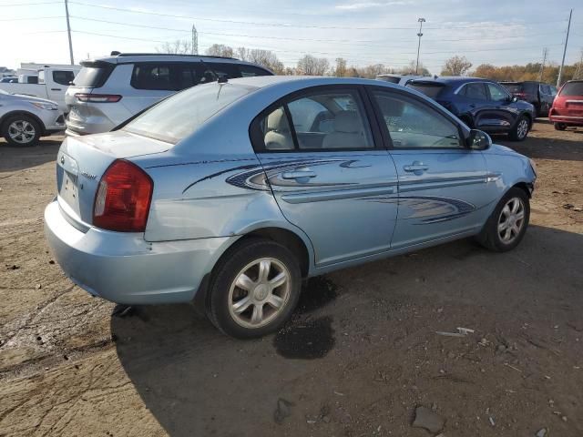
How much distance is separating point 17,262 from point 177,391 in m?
2.45

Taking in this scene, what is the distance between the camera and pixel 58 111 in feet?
37.8

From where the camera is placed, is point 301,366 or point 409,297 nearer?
point 301,366

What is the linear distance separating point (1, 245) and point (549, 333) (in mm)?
4794

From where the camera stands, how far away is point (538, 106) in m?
21.8

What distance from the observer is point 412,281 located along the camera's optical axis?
13.2ft

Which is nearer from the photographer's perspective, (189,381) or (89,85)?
(189,381)

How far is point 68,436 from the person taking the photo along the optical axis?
7.43 ft

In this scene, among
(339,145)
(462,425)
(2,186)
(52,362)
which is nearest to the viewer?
(462,425)

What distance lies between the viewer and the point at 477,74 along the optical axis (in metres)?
63.0

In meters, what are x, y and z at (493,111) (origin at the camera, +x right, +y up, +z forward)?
(5.31, 2.82, 12.45)

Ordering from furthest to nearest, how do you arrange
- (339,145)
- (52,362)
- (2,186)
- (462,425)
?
1. (2,186)
2. (339,145)
3. (52,362)
4. (462,425)

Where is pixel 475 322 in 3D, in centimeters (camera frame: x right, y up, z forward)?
(130, -74, 336)

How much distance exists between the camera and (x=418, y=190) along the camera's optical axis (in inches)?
146

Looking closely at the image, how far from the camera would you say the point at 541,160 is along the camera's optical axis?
10680 mm

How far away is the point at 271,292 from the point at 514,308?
6.19ft

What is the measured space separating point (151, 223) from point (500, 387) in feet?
7.05

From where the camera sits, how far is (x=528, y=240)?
512cm

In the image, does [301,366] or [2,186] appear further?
[2,186]

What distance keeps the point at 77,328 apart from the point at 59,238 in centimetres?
71

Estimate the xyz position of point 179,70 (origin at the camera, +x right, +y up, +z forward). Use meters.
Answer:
(-2.00, 2.65, 8.47)

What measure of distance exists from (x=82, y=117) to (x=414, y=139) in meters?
6.40

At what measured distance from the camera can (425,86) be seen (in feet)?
39.1
